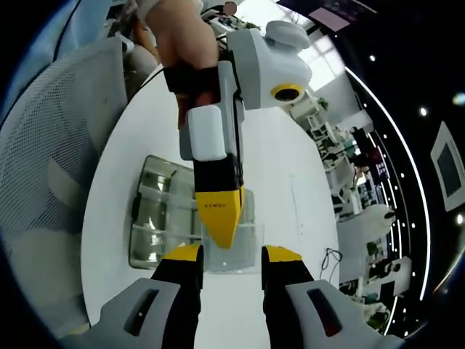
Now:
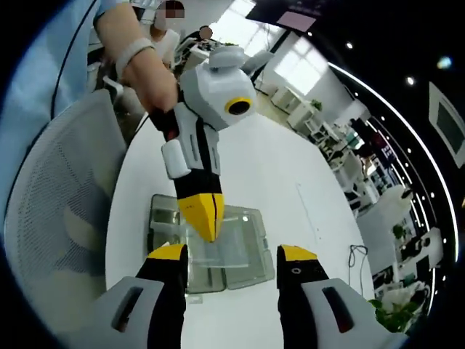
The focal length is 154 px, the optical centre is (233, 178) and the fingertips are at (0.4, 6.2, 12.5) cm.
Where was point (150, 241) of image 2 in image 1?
[136, 206]
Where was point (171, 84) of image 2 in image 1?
[211, 39]
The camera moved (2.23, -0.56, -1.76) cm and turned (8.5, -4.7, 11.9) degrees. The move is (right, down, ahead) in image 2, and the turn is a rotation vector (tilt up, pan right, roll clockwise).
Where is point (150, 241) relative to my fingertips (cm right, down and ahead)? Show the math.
Same point in image 1: (136, 206)
Lens distortion: too large to triangulate
Depth by eye ≈ 19.2 cm
Right of the camera ≈ -12.2 cm
Down from the camera ≈ 9.4 cm
Offset = (right, down, depth) - fingertips = (-12.2, 9.4, 19.2) - (0.4, 6.2, 12.5) = (-12.6, 3.2, 6.7) cm
Would the fingertips close on that exact spot? no
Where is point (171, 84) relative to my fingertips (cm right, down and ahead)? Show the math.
Same point in image 1: (211, 39)
Lens distortion: too large to triangulate
Depth by eye ≈ 13.6 cm
Right of the camera ≈ -6.7 cm
Down from the camera ≈ -10.2 cm
Offset = (right, down, depth) - fingertips = (-6.7, -10.2, 13.6) - (0.4, 6.2, 12.5) = (-7.1, -16.4, 1.1) cm
Would the fingertips close on that exact spot? no
